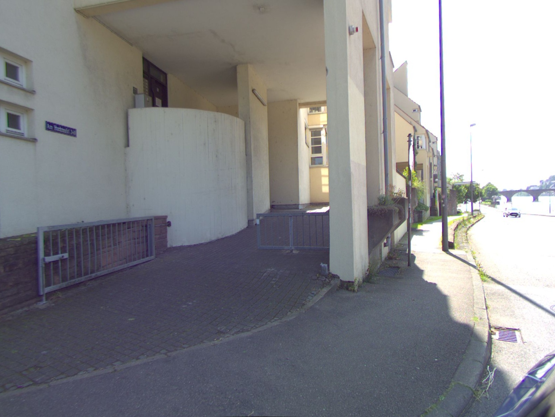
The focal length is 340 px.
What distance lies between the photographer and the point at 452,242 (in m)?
12.2

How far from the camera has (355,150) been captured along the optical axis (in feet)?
19.1

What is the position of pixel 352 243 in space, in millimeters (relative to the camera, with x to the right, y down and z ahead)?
(1183, 529, 5525)

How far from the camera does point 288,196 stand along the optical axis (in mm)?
13410

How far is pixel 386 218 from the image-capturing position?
690 centimetres

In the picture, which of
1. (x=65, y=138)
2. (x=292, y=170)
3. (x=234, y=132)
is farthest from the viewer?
(x=292, y=170)

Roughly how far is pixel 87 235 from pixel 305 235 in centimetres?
457

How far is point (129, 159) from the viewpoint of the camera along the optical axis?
7818 millimetres

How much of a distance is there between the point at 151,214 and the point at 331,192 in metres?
4.41

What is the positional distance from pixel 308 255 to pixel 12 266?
4.51 meters

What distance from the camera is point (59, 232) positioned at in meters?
4.70

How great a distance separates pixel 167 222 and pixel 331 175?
417 cm

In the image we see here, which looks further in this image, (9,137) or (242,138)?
(242,138)

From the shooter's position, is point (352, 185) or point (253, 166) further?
point (253, 166)

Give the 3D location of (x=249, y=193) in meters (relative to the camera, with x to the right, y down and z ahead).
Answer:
(-0.79, -0.42, 9.66)

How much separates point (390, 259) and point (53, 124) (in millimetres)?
8325

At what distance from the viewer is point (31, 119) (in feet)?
17.8

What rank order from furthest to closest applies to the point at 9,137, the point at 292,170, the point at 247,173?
the point at 292,170
the point at 247,173
the point at 9,137

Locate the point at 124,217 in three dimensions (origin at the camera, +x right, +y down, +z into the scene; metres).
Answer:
(-2.87, 0.16, 6.32)

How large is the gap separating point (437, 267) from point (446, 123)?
5.51 metres

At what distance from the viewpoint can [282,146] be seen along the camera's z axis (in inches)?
526

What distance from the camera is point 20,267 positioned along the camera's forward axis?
4105mm

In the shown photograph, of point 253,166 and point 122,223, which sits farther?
point 253,166
